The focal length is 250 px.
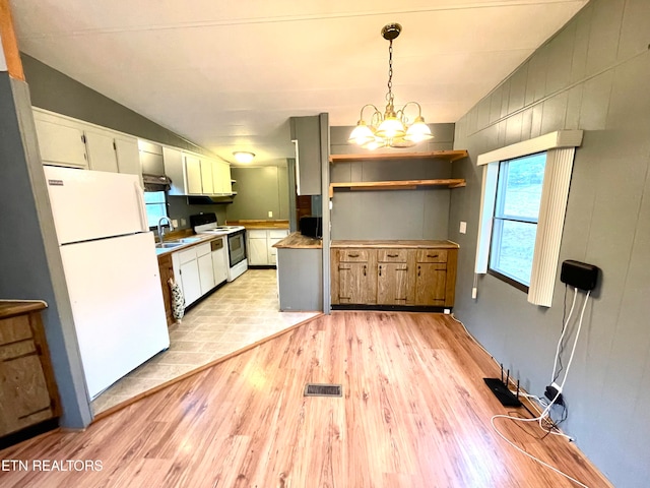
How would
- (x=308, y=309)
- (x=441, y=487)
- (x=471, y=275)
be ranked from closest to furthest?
(x=441, y=487) < (x=471, y=275) < (x=308, y=309)

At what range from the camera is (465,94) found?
2.47m

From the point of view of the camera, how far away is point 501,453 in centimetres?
146

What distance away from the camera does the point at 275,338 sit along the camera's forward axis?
276cm

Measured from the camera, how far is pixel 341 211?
3588 millimetres

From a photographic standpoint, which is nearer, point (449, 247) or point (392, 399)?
point (392, 399)

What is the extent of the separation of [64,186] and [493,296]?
11.3 ft

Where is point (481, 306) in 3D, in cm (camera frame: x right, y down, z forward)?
(159, 63, 253)

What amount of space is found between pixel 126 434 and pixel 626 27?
3.59 m

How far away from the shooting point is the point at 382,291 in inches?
129

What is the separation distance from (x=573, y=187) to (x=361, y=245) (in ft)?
6.70

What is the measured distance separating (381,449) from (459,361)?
1.24 m

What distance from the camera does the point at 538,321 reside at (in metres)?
1.77

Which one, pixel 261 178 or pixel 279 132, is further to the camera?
pixel 261 178

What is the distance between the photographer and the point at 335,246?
3240 millimetres

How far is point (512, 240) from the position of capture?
2.20 metres

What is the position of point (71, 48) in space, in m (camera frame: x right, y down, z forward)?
(-1.88, -1.45, 1.85)

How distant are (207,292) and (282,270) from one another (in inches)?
56.0

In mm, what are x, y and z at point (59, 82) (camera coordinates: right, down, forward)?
(-2211, -1340, 2084)

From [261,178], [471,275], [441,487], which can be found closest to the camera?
[441,487]

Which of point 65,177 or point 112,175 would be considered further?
point 112,175

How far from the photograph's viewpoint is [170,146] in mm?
3504

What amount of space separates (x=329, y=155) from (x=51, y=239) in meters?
2.56
